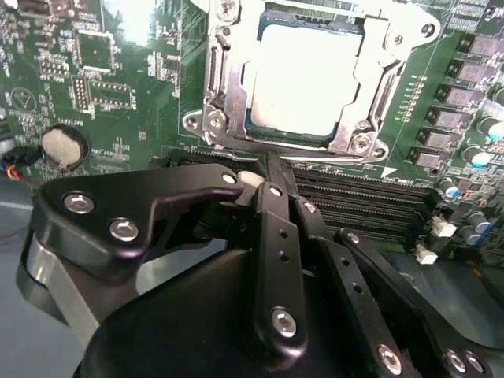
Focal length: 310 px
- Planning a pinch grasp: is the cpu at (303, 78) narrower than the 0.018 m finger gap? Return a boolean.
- false
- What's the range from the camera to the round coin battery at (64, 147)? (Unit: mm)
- approx. 160 mm
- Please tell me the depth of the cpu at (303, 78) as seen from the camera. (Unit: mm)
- approx. 133 mm
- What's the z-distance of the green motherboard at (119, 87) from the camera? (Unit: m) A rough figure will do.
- approx. 0.15 m
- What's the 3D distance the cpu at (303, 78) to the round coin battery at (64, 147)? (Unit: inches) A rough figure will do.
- approx. 5 in
